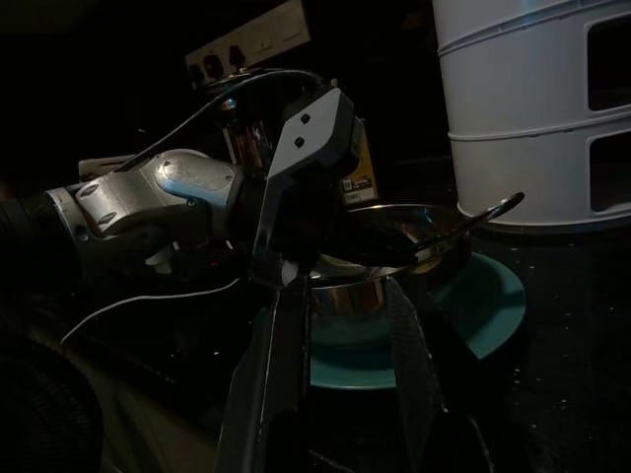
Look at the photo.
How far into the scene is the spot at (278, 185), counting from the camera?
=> 21.5 cm
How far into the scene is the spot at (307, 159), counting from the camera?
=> 19.5 cm
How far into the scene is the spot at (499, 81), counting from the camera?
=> 38.9 cm
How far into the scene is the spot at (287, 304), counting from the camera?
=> 8.7 cm
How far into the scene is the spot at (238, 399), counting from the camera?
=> 6.8 cm
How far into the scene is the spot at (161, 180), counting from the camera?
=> 25.4 cm
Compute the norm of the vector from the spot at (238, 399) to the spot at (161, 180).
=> 21.4 cm
